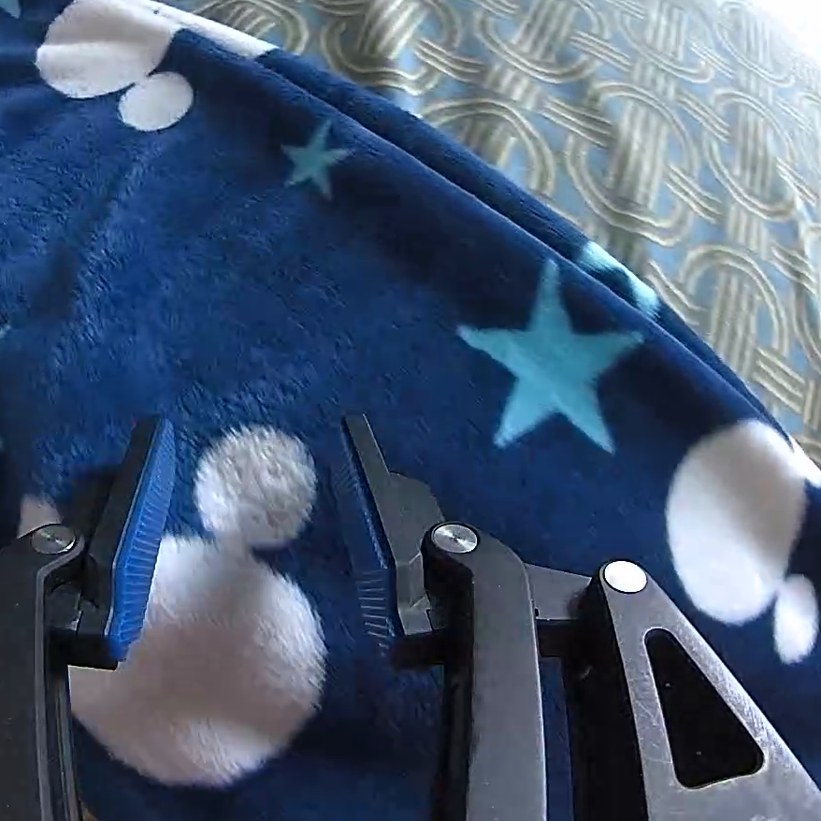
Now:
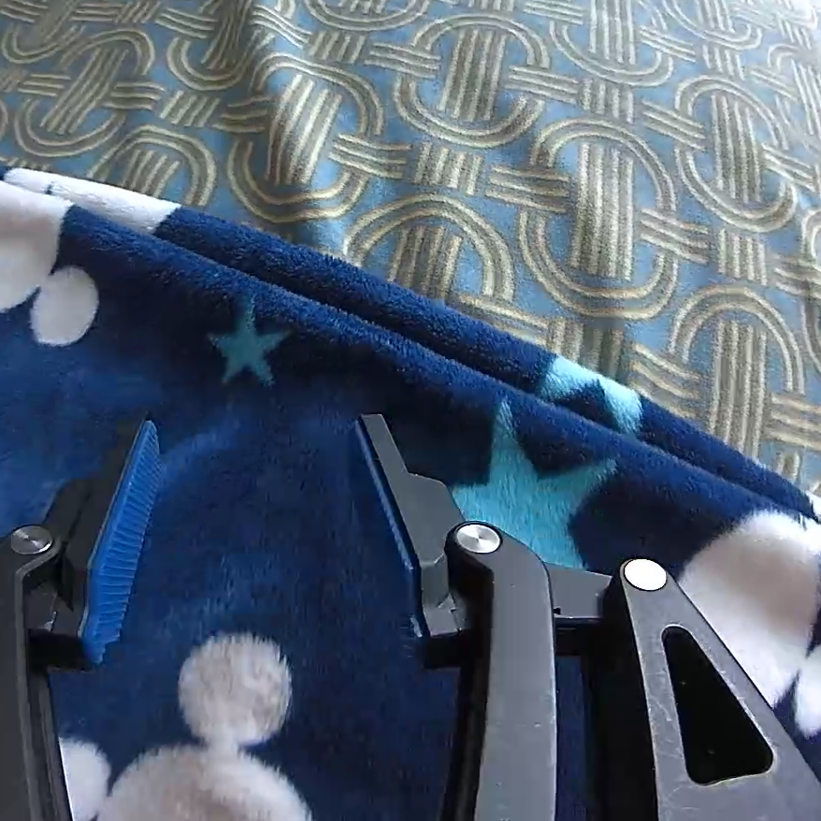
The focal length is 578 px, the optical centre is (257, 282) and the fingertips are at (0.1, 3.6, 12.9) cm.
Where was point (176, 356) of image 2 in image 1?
[247, 158]
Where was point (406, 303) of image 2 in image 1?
[468, 160]
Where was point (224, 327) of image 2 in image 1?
[298, 141]
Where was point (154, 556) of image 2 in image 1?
[190, 337]
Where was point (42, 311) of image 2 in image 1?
[134, 102]
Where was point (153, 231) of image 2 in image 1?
[254, 58]
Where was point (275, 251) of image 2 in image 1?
[360, 93]
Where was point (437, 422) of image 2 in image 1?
[484, 267]
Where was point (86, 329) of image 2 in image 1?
[174, 121]
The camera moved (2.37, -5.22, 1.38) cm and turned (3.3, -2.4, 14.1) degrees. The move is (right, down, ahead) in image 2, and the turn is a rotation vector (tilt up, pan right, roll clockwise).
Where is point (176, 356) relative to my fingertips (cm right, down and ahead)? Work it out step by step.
In image 1: (247, 158)
Lens distortion: small
With the camera's turn undone = (247, 158) rotated by (-3.3, 2.4, -14.1) degrees = (245, 195)
Shift in y = 195 - 356 = -161 px
Pixels from centre = 195 - 282 = -87 px
Depth = (focal length * move down - pixels from centre * move ahead) / shift = (578 * (-5.22) - (-87) * 1.38) / (-161) = (-3017.16 - (-120.06)) / (-161) = -2897.1 / (-161) = 18.0 cm
Right of the camera = (x - centre x) * depth / focal length = (176 - 257) * 18.0 / 578 = -2.5 cm
Down from the camera = (y - centre y) * depth / focal length = (356 - 282) * 18.0 / 578 = 2.3 cm
From the fingertips = (right, down, depth) - fingertips = (-2.5, 2.3, 18.0) - (0.1, 3.6, 12.9) = (-2.6, -1.3, 5.1) cm
Would the fingertips close on that exact spot? no
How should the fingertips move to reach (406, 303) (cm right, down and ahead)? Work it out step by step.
In image 1: (468, 160)
Lens distortion: too large to triangulate
Estimated depth ~ 16.1 cm
Right of the camera ~ 4.3 cm
Down from the camera ~ 0.6 cm
From the fingertips = (right, down, depth) - fingertips = (4.3, 0.6, 16.1) - (0.1, 3.6, 12.9) = (4.2, -3.0, 3.2) cm
Would the fingertips close on that exact spot? no
